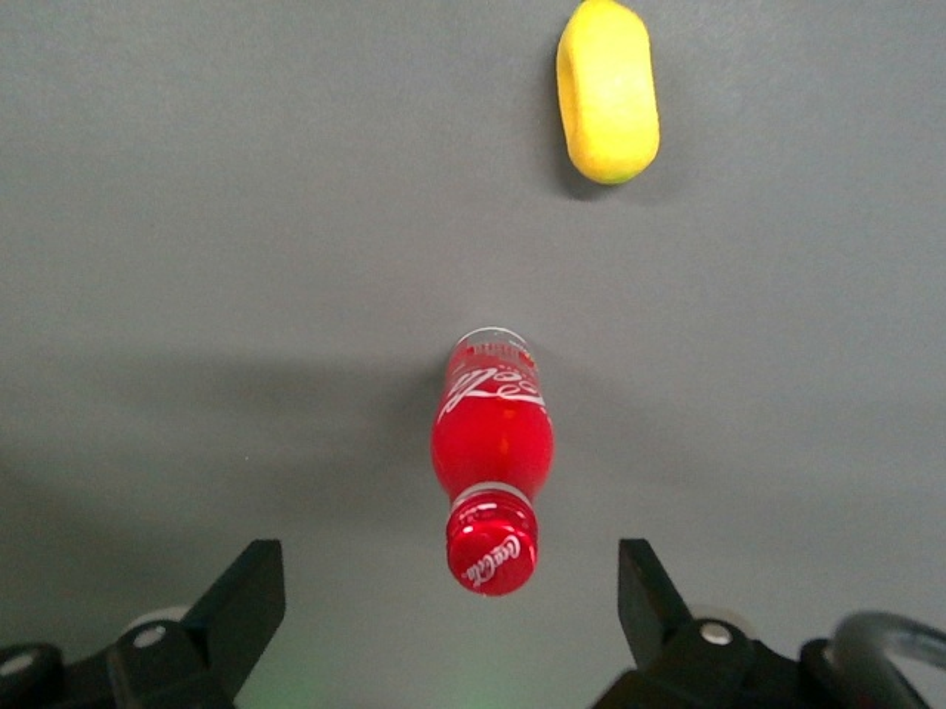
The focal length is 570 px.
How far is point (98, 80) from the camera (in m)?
0.30
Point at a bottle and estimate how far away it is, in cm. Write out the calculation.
Position in the image: (491, 439)
Opposite edges: (432, 461), (550, 461)
Span in the image = 550 - 432 = 118 px
True span: about 4.6 cm
Depth = focal length * true span / span in the image = 570 * 4.6 / 118 = 22.2 cm
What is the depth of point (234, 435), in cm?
35.3
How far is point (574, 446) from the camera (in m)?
0.36
